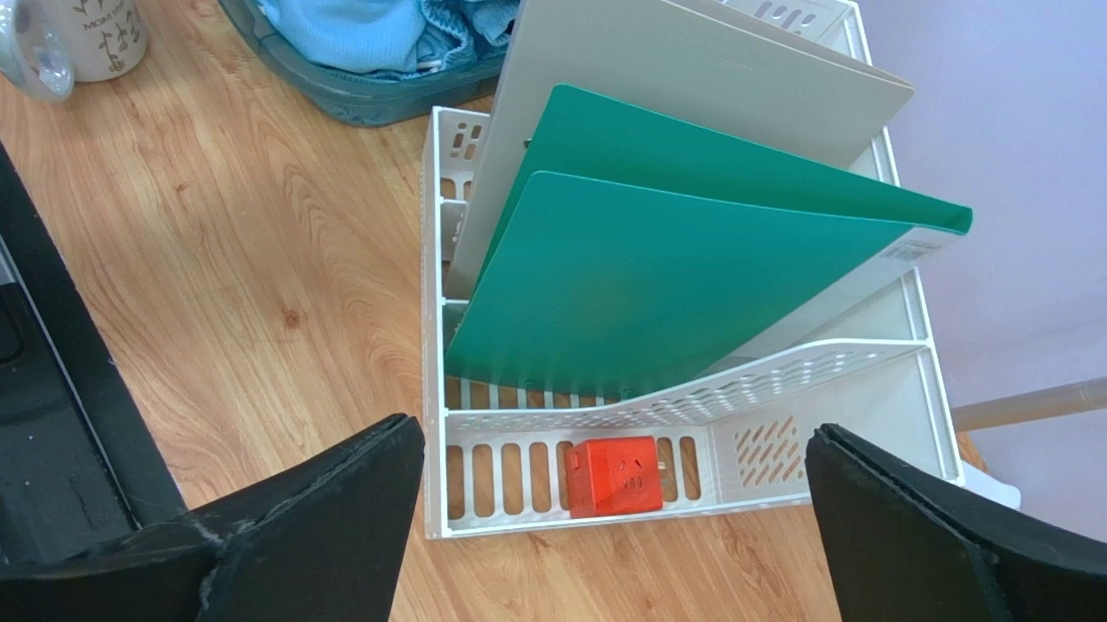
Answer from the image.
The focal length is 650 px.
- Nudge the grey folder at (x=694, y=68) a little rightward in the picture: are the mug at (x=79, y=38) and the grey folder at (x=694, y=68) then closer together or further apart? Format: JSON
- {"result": "further apart"}
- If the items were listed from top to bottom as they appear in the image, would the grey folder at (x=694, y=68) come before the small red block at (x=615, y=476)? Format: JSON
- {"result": "yes"}
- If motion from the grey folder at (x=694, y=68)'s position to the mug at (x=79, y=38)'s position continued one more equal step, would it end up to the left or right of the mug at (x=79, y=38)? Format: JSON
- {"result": "left"}
